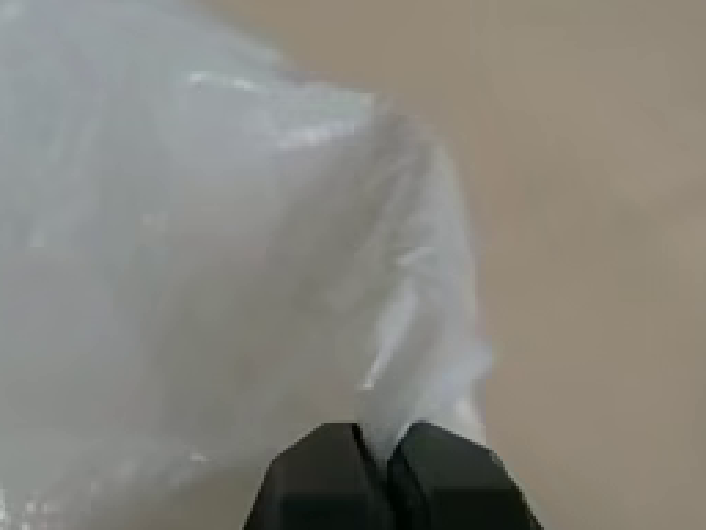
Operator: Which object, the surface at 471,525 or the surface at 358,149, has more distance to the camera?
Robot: The surface at 358,149.
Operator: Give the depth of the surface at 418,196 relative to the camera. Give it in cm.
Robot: 11.1 cm.
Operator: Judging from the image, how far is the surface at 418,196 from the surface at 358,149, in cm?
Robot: 1.2 cm.
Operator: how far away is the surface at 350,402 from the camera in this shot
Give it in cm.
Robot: 9.5 cm.
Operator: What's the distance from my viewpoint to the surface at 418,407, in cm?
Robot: 9.2 cm.
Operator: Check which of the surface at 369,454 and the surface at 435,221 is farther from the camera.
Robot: The surface at 435,221.
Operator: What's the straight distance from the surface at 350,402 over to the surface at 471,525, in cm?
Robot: 2.5 cm.
